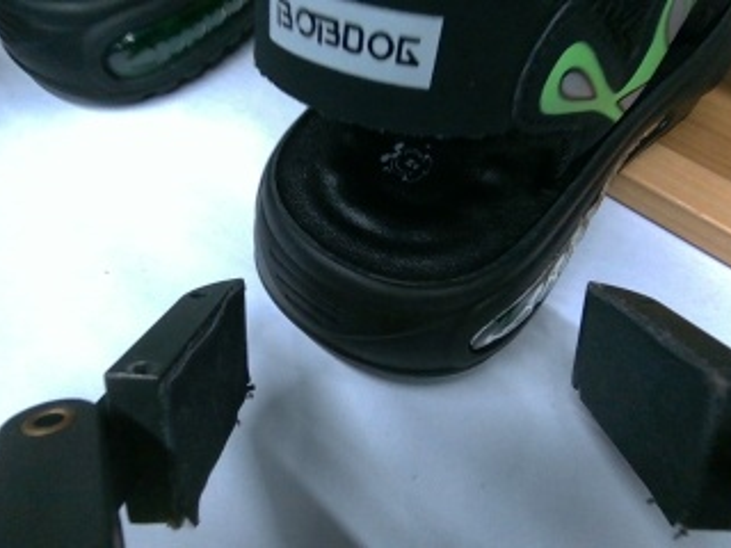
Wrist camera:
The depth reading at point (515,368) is 118 mm.
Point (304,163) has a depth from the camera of 94 mm.
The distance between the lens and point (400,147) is 105 mm.
